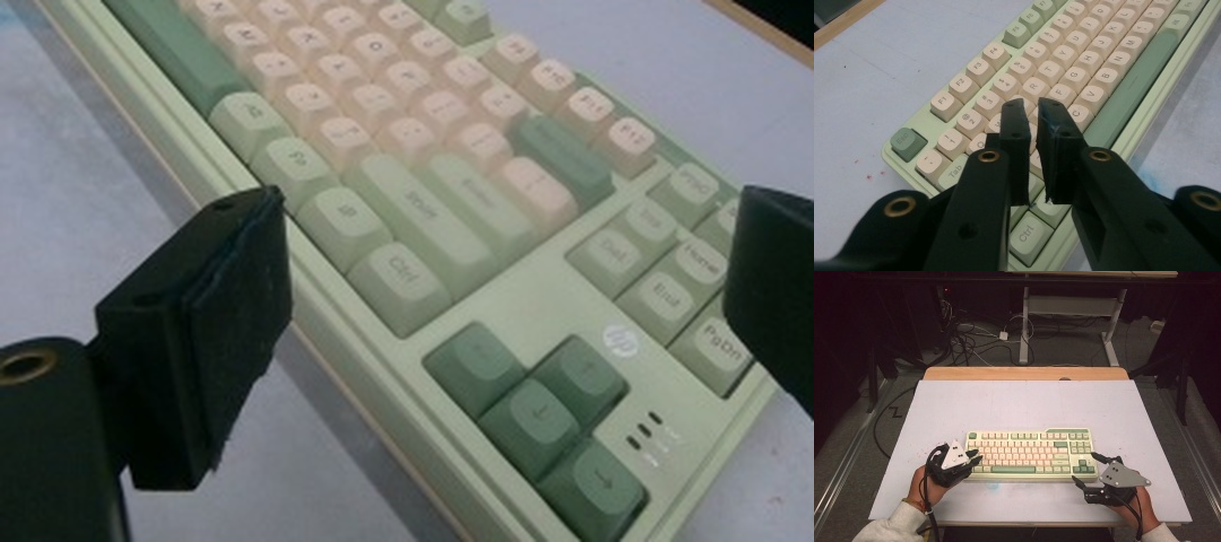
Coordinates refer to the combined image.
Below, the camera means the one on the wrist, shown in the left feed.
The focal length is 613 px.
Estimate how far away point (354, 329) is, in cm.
15.0
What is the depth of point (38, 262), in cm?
16.1
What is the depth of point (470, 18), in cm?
24.2
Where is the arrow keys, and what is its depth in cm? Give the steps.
Pixel: (534, 411)
Opposite edges: (505, 400), (560, 456)
Size in the image = √((560 − 505)² + (456 − 400)²) = 78 px
Actual size ≈ 1.7 cm
Depth = focal length × actual size ÷ size in the image = 613 × 1.7 ÷ 78 = 13.4 cm
